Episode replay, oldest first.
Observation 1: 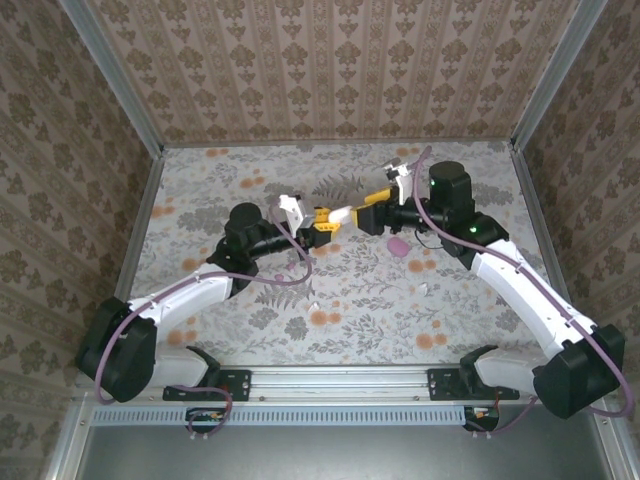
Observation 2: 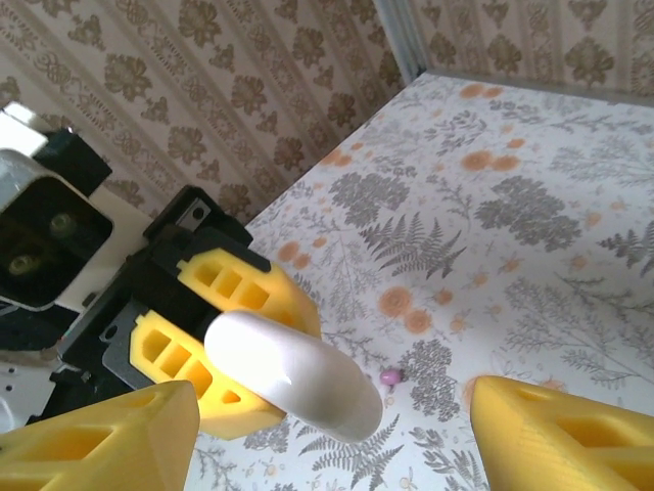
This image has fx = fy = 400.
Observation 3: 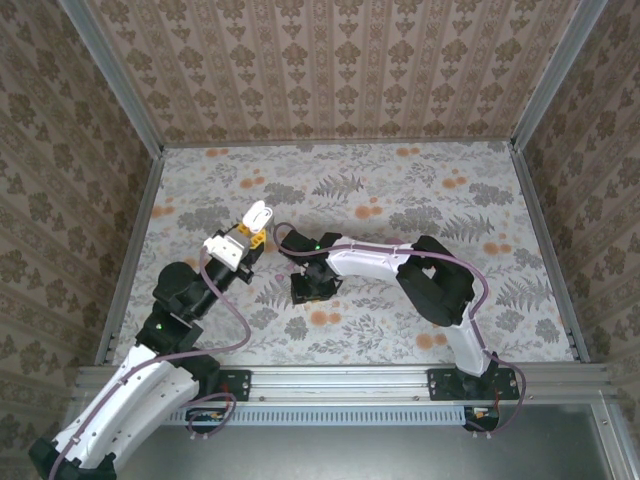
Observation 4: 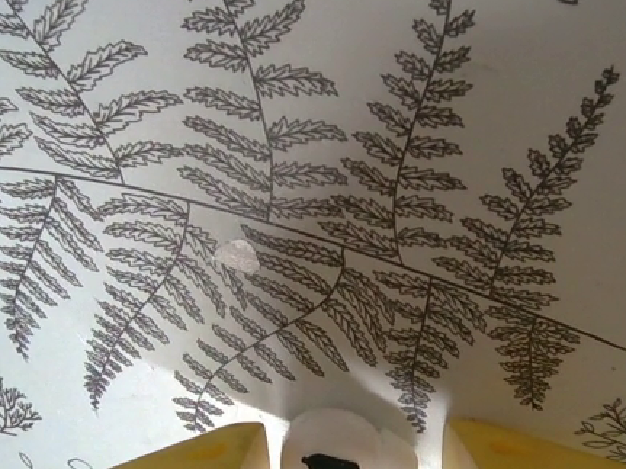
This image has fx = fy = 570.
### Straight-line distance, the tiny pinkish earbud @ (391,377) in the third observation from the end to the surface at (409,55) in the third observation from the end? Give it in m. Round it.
I'd say 0.67 m.

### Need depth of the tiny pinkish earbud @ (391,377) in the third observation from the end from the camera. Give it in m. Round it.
0.40 m, roughly.

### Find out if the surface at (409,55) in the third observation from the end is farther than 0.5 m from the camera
yes

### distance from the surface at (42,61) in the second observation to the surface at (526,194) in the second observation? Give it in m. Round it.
The distance is about 0.67 m.

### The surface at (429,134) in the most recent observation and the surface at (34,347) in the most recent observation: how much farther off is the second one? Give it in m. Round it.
Roughly 0.05 m.

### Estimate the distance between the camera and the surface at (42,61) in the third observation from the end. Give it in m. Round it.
About 0.55 m from the camera.

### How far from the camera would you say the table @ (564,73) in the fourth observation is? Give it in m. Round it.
Maybe 0.06 m.

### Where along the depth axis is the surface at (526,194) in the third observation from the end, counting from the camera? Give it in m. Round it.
Roughly 0.48 m.

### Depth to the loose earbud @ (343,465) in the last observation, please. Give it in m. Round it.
Around 0.09 m.

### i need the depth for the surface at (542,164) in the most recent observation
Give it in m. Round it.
0.07 m or so.

